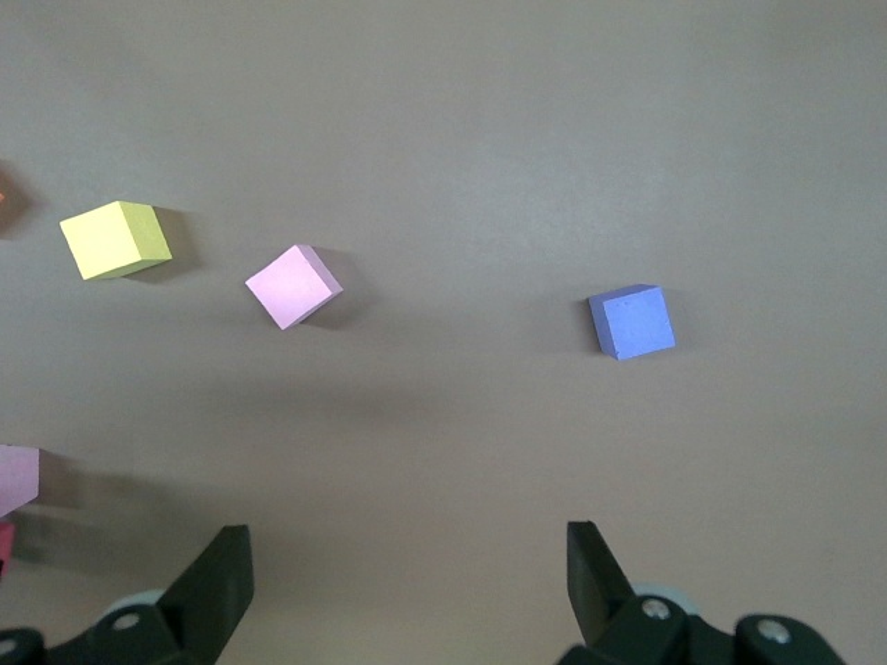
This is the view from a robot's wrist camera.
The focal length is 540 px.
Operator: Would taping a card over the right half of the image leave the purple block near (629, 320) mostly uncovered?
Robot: no
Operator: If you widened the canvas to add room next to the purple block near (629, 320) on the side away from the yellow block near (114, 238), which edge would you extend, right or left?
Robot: right
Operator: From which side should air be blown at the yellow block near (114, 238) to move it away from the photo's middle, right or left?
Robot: right
